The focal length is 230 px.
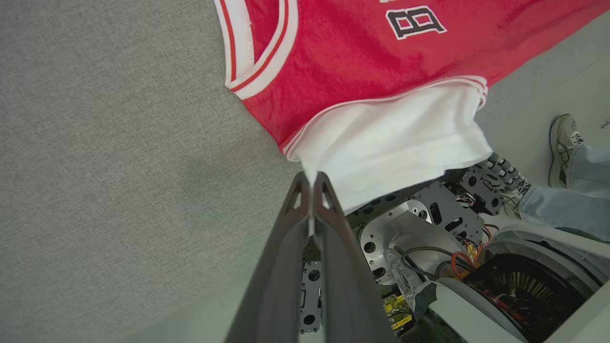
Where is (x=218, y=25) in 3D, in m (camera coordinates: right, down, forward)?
(-0.068, -0.110, 0.182)

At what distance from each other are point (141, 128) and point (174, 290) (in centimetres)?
16.2

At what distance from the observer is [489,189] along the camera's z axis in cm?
55.5

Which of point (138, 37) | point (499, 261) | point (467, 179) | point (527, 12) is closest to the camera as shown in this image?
point (138, 37)

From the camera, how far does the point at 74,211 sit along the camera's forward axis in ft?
0.61

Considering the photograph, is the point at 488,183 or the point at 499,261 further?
the point at 488,183

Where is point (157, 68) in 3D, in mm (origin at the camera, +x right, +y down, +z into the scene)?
(-114, -75, 178)

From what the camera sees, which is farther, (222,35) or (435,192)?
(435,192)

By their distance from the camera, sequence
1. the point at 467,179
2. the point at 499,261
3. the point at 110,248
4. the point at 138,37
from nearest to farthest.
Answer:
the point at 138,37 → the point at 110,248 → the point at 499,261 → the point at 467,179

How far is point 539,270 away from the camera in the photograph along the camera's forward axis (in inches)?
10.63

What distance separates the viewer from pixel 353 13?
7.77 inches

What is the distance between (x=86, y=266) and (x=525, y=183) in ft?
3.36

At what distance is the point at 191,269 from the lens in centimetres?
22.8

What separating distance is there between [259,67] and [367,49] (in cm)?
9.8

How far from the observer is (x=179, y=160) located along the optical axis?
19.7 centimetres

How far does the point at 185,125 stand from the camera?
192 mm

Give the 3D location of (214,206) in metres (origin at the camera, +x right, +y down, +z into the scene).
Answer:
(-0.083, 0.039, 0.216)

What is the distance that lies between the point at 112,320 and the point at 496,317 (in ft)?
1.26

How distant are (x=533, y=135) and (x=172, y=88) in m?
1.08

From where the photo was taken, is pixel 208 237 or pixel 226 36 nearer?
pixel 226 36

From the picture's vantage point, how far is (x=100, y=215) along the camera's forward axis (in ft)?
0.63

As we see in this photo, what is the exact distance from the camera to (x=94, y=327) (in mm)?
213

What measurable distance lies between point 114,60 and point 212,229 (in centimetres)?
16.1
